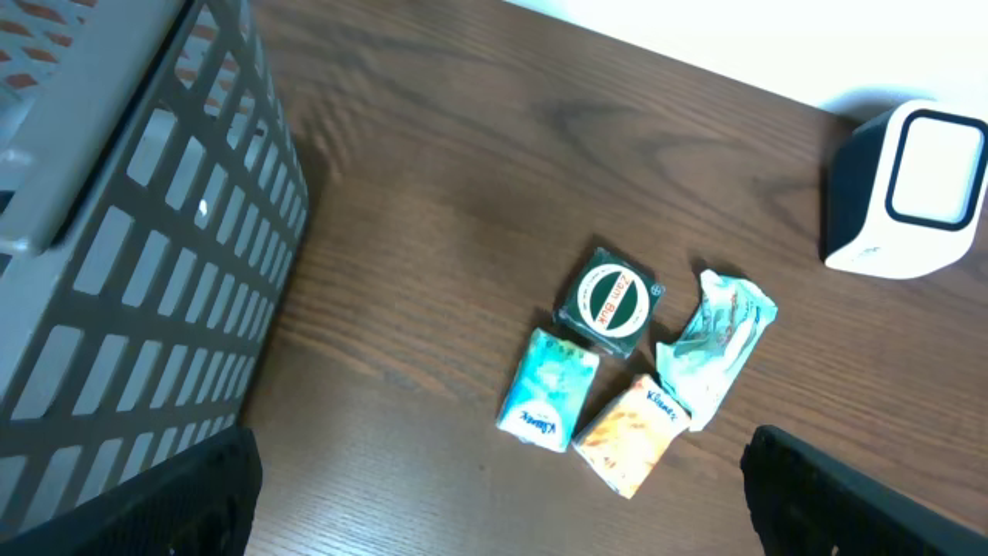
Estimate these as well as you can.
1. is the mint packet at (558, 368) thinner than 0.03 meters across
no
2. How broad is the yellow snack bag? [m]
0.051 meters wide.
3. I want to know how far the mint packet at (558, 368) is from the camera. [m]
The camera is 0.358 meters from the mint packet at (558, 368).
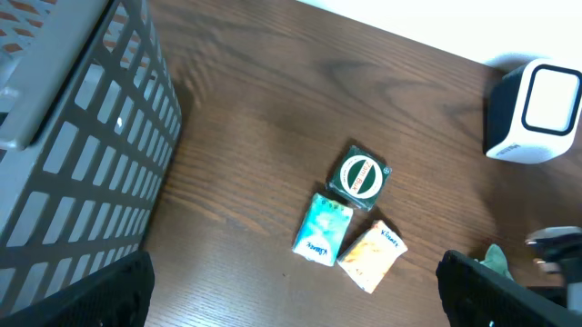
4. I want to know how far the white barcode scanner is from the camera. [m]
The camera is 0.371 meters from the white barcode scanner.
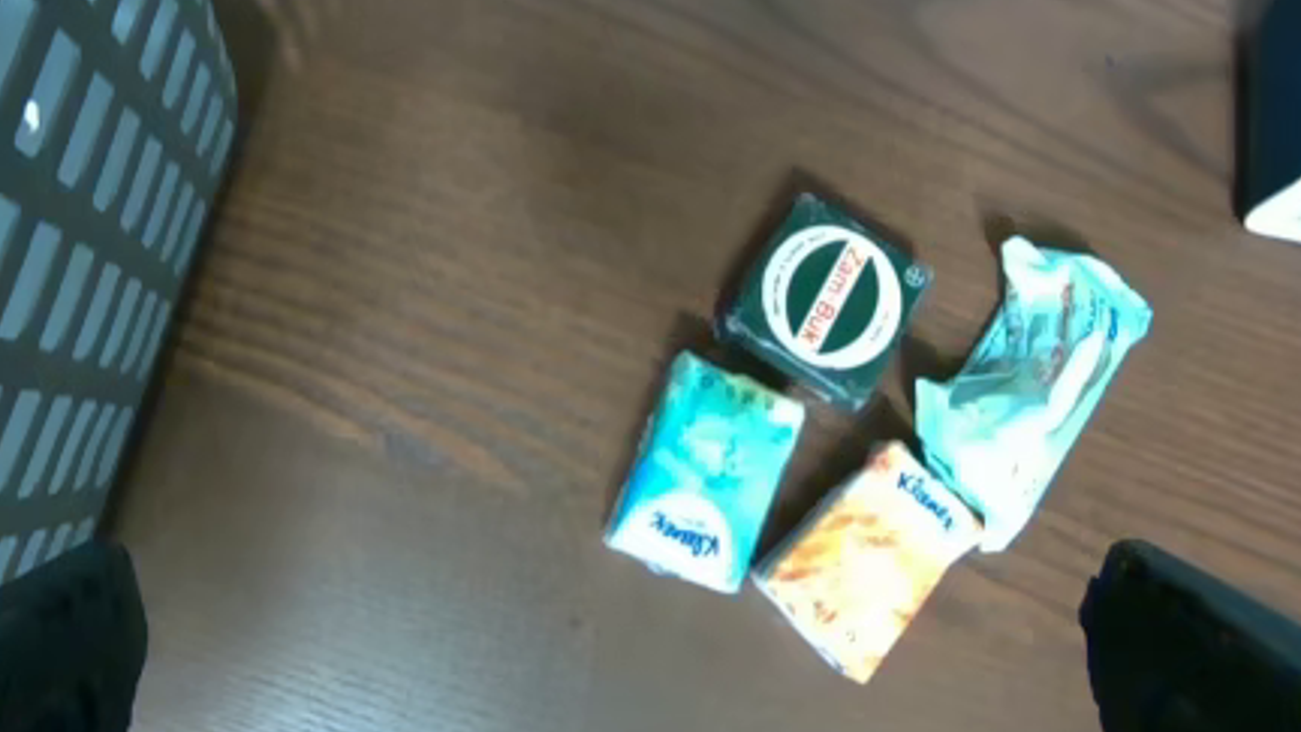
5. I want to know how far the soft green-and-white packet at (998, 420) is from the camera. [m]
The camera is 0.363 meters from the soft green-and-white packet at (998, 420).
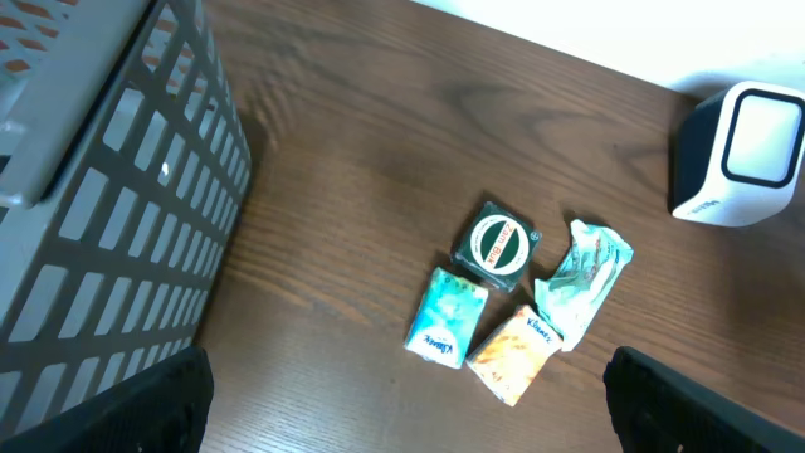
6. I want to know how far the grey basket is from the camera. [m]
The camera is 0.162 meters from the grey basket.
